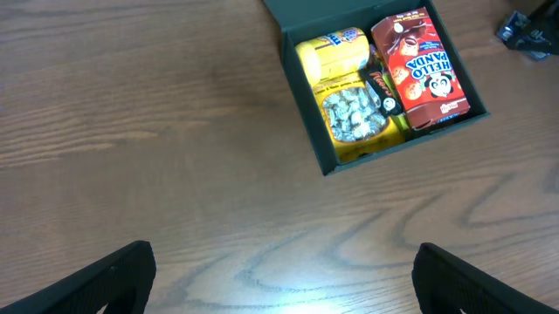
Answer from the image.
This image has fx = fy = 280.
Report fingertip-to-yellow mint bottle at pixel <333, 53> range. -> 12.3 inches
